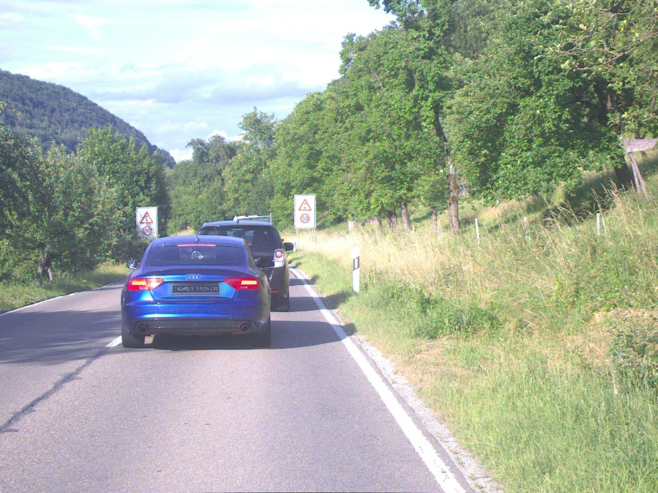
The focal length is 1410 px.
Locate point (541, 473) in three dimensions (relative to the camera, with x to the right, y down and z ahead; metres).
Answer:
(1.21, 1.29, 8.09)

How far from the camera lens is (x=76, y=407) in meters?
11.7

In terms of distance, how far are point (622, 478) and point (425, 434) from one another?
9.78ft

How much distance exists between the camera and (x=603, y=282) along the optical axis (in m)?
18.7

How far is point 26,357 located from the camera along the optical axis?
1637 centimetres

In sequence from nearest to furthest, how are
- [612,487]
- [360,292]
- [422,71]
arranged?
[612,487] → [360,292] → [422,71]

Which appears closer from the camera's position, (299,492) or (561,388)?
(299,492)

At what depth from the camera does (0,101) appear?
4191cm

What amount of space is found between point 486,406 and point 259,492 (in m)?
3.55

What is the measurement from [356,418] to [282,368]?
3937mm

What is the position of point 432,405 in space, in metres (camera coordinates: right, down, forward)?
(0.89, 1.36, 12.20)

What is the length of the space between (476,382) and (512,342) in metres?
3.32

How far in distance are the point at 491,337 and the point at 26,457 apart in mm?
9851

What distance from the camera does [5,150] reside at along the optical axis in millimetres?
38614

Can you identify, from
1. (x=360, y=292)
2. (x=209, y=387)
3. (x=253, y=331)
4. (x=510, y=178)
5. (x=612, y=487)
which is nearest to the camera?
(x=612, y=487)

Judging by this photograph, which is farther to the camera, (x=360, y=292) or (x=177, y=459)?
(x=360, y=292)

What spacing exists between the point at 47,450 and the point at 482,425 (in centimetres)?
310

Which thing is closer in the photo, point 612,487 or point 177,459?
point 612,487

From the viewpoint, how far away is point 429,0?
145 feet

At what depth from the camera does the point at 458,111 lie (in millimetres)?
41609

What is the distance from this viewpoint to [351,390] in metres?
13.0

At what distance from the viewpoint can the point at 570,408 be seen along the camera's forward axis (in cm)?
972

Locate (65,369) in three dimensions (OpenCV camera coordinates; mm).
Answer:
(-2808, 1307, 14968)
